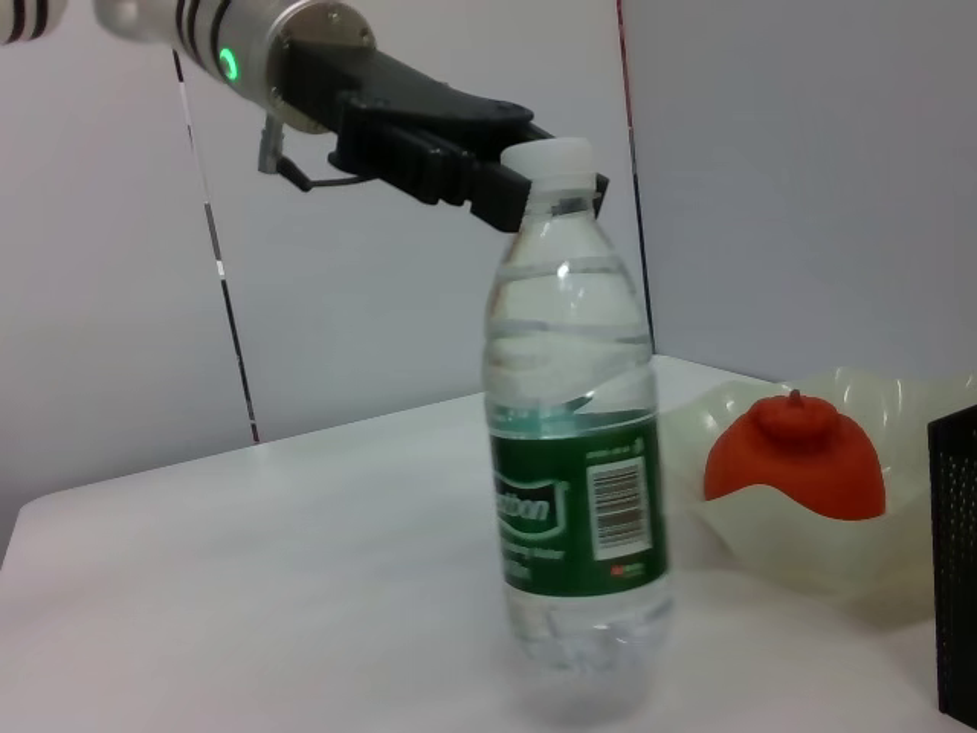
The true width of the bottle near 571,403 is 6.3 centimetres.
